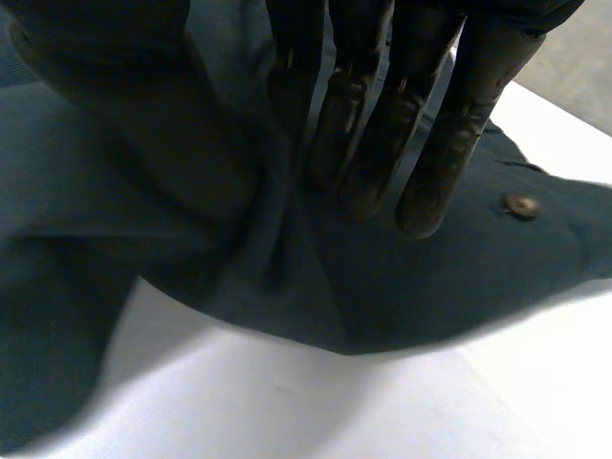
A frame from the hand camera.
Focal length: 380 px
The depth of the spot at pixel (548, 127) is 19 inches.
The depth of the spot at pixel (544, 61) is 22 inches.
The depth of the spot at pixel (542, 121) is 20 inches.
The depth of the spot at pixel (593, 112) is 21 inches.
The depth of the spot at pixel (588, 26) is 21 inches.
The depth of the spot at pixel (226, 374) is 8 inches.
